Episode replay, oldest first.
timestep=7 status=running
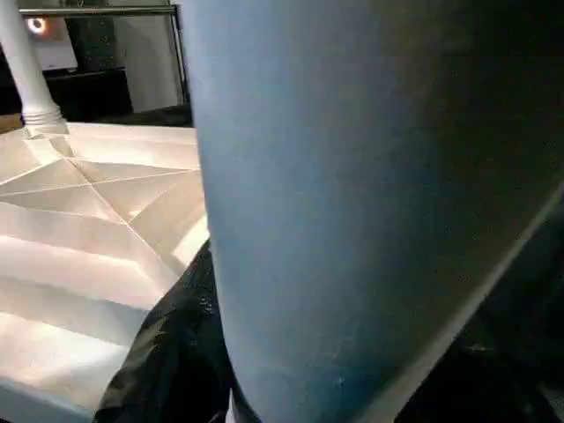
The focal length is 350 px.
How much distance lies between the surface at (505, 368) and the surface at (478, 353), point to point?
0.5 cm
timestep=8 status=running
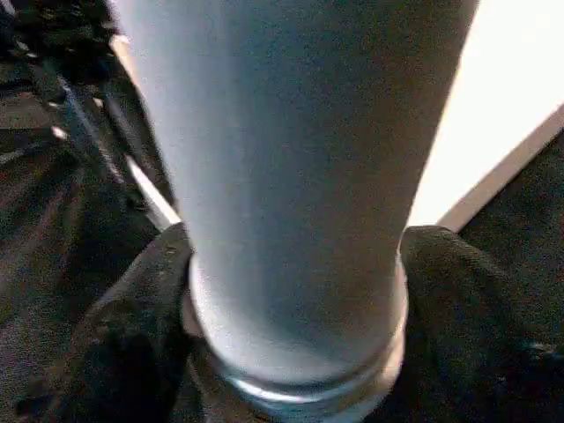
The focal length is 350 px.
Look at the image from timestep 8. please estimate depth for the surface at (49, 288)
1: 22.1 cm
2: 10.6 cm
1
